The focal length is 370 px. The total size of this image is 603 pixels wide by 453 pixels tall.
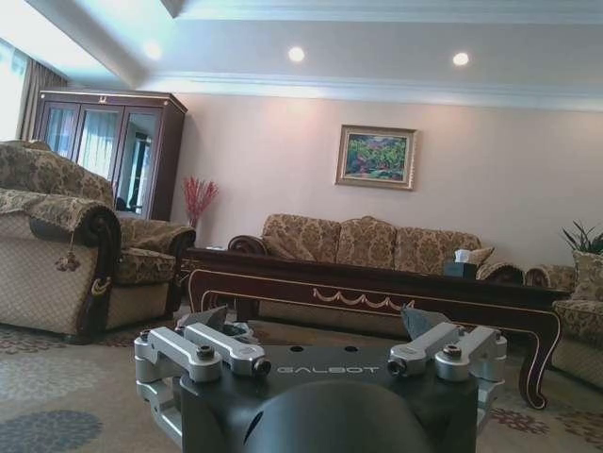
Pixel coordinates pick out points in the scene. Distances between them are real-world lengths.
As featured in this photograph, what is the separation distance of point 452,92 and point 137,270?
11.467 ft

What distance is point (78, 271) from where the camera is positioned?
171.1 cm

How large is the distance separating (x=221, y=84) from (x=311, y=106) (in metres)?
1.07

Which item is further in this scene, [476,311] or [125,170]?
[125,170]

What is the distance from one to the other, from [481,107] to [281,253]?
259.2cm

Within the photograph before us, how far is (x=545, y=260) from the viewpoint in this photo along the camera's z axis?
3.35 metres

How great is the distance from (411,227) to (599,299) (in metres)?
1.58

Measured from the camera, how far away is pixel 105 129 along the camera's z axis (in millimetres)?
3915

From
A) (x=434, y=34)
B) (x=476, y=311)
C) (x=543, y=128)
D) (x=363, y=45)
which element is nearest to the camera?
(x=476, y=311)

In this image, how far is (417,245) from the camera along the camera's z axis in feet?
11.08

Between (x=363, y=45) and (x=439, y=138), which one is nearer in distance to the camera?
(x=363, y=45)

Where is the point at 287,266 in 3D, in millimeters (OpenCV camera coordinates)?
(-38, 173, 1707)

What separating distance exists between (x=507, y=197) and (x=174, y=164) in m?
3.48

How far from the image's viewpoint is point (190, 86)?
13.946 ft

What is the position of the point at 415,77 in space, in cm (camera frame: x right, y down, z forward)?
(123.6, -155.8, 377.4)

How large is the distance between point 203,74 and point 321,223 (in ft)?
7.39

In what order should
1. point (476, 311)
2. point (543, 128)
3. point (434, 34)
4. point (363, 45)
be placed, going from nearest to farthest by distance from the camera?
point (476, 311)
point (434, 34)
point (363, 45)
point (543, 128)

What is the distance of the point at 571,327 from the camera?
200.7 centimetres

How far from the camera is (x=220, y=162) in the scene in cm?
409.6

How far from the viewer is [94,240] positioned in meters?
1.70

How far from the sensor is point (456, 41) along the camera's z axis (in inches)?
122.44

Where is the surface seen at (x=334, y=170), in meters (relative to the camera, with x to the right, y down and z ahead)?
(0.401, -0.620, 3.899)

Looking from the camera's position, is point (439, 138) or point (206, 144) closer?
point (439, 138)
